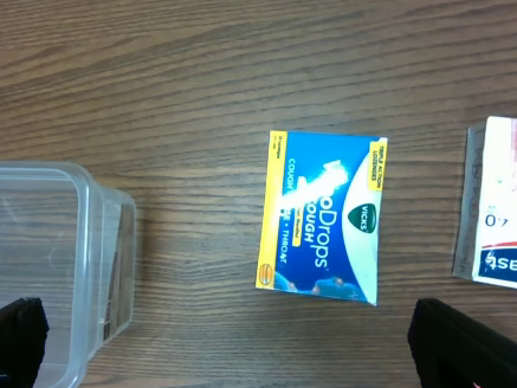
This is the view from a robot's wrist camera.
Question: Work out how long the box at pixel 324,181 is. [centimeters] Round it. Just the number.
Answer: 11

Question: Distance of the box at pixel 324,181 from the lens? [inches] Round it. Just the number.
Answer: 10

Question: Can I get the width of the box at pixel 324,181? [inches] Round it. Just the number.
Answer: 3

